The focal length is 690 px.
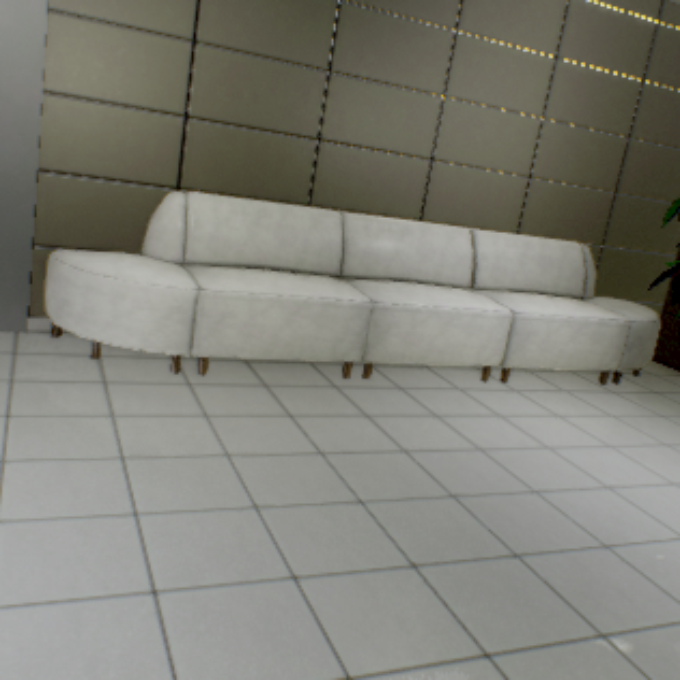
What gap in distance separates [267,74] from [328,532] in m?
3.39

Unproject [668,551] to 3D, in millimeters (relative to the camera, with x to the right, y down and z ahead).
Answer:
(1497, 961, 3204)

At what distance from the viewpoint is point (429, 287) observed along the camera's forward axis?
537 cm

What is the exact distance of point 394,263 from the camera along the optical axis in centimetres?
544

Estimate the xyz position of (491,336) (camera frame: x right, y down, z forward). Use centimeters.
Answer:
(115, -4, 524)

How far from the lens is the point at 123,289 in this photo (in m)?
4.20

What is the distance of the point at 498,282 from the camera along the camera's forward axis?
586 cm

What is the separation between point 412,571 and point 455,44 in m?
4.23

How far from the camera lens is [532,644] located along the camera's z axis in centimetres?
240

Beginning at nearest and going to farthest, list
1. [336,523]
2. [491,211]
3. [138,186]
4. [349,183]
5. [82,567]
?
[82,567]
[336,523]
[138,186]
[349,183]
[491,211]

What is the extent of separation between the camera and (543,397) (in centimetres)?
527

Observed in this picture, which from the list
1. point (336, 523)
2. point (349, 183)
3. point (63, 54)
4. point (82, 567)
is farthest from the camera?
point (349, 183)

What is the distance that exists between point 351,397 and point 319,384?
0.27 meters

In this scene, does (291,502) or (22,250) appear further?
(22,250)

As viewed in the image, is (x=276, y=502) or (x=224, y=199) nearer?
(x=276, y=502)

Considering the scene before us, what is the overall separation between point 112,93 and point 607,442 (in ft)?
13.1

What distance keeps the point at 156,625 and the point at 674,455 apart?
3.58 meters

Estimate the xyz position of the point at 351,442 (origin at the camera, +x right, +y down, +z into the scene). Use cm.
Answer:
(6, 56, 382)

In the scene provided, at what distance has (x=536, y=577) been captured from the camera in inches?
110

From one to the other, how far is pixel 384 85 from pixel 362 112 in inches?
10.7

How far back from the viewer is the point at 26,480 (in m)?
2.87

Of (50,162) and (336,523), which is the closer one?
(336,523)

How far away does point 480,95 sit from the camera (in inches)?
219
